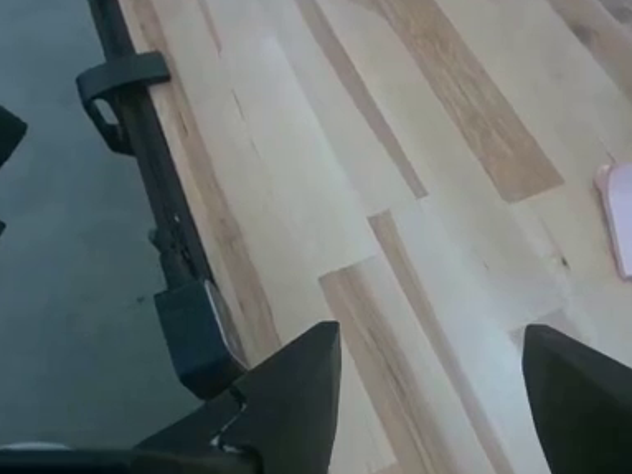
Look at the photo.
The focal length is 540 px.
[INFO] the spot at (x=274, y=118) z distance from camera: 37.7 cm
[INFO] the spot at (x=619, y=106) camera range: 37.0 cm
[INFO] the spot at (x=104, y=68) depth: 39.3 cm
